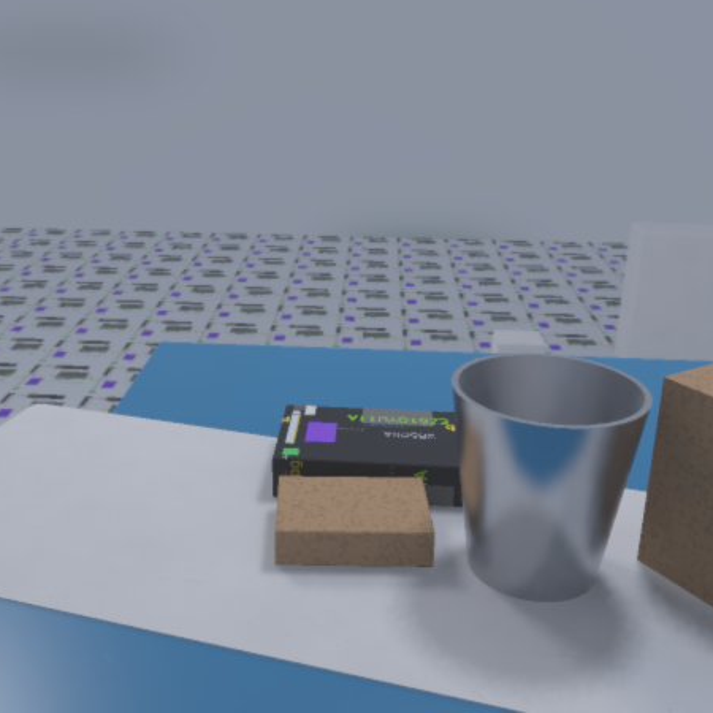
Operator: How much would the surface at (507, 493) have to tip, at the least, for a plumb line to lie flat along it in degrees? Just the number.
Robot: 8
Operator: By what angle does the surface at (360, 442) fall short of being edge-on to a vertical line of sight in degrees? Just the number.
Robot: 90
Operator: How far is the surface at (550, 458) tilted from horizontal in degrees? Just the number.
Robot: 82
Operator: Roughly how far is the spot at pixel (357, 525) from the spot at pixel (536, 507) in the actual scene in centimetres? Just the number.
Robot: 9.3
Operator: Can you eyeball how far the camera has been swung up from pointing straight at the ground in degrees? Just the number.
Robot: 69
